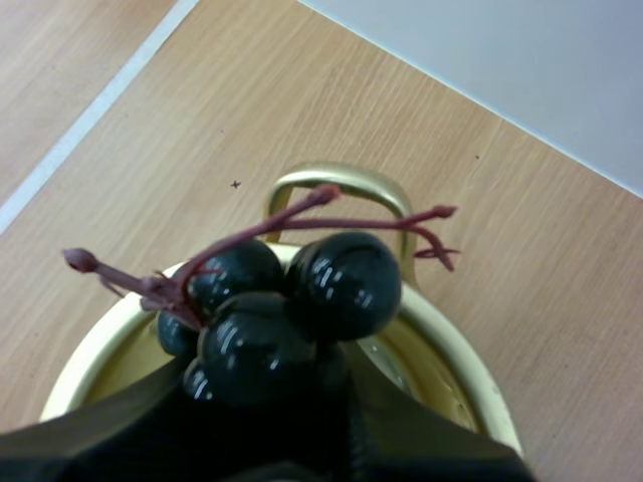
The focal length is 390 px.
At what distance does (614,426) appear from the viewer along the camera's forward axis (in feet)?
0.590

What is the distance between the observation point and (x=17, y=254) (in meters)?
0.228

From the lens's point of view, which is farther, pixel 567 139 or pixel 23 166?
pixel 23 166

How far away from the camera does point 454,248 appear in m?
0.204

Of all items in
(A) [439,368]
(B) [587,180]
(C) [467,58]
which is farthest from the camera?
(C) [467,58]

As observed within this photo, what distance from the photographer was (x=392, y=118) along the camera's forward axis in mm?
222

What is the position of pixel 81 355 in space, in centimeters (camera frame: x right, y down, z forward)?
(-8.5, 3.9, 13.5)

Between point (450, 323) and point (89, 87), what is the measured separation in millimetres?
259

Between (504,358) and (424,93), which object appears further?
(424,93)

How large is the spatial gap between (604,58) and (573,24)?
0.089 ft

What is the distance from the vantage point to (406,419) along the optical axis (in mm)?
66

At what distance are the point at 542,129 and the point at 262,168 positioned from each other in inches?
6.14

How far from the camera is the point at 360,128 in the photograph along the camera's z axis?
0.223m

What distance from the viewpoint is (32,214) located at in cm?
23.3

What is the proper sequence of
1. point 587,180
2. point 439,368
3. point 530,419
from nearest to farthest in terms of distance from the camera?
point 439,368 → point 530,419 → point 587,180

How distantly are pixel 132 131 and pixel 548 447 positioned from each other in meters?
0.283

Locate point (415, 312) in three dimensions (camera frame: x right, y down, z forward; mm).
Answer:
(30, 22, 127)

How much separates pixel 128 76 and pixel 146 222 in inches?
3.91

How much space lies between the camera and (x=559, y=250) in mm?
198

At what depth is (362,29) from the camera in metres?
0.233

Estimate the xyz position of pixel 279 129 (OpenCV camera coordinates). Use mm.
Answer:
(-26, -68, 228)

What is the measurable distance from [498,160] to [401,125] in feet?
0.186
